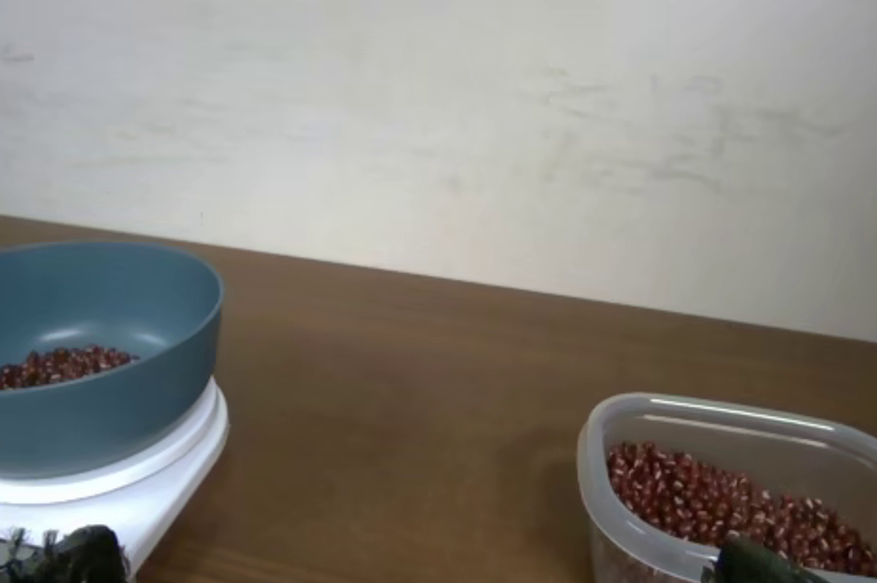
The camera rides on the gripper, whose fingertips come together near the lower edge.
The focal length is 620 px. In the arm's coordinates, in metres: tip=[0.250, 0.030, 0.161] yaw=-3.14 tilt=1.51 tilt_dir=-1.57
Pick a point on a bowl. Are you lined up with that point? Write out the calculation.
Bowl: pixel (46, 296)
Where the gripper would land if it went straight down: below the image
Offset right in the image ~ -0.228 m
Offset up in the image ~ 0.273 m
Image right, in the arm's axes = (cos(yaw), sin(yaw)) = (cos(-3.14), sin(-3.14)) = (-1.000, -0.002)
Image up, in the arm's axes = (-sin(yaw), cos(yaw)) = (0.002, -1.000)
Move = offset right * image right + offset up * image up = -0.228 * (-1.000, -0.002) + 0.273 * (0.002, -1.000) = (0.229, -0.273) m
Goal = tip + move = (0.250, 0.030) + (0.229, -0.273) = (0.479, -0.243) m
Distance to move = sqrt(0.229**2 + (-0.273)**2) = 0.356 m
Lined up (within 0.02 m)? 0.356 >= 0.02, so no
